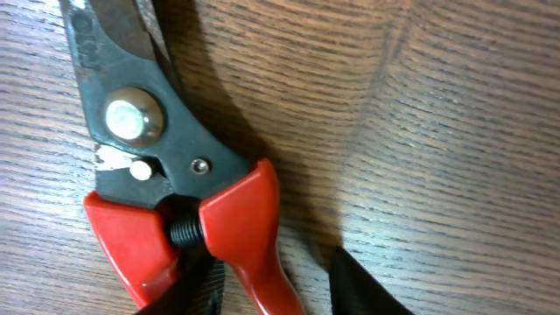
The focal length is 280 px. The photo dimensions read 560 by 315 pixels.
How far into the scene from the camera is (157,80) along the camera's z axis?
0.203 ft

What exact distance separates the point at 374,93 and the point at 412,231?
0.049 m

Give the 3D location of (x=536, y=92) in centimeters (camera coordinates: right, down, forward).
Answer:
(7.0, -1.7, 7.6)

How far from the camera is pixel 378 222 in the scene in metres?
0.092

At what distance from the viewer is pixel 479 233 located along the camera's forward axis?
0.094 meters

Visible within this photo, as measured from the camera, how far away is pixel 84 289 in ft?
0.334

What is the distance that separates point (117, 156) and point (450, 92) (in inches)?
3.42

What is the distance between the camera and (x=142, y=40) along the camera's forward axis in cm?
5.9

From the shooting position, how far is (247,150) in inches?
3.21

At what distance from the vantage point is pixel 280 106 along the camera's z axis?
3.03 inches

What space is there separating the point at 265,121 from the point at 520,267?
104 millimetres

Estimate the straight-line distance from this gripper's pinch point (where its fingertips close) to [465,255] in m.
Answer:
0.065

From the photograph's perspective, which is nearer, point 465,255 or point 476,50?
point 476,50

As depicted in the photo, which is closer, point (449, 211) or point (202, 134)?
point (202, 134)

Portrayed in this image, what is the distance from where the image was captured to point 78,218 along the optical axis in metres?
0.090

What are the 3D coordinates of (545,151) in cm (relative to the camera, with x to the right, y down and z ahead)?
(7.9, -0.1, 8.3)

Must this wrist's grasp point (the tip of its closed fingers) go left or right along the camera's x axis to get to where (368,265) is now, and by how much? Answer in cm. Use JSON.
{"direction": "right", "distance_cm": 3.2}

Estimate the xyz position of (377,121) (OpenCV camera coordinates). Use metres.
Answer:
(0.028, -0.010, 0.079)

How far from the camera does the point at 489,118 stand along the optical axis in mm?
79

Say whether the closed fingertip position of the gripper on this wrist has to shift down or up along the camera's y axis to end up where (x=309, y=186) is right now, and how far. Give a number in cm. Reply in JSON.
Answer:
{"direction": "up", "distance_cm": 2.6}

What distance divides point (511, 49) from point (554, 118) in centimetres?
2.5

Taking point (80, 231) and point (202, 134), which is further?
point (80, 231)

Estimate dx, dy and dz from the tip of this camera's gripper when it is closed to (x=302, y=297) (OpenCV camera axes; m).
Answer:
(0.009, 0.017, 0.009)

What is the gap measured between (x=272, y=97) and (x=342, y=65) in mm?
20

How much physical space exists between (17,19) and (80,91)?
2.9 centimetres
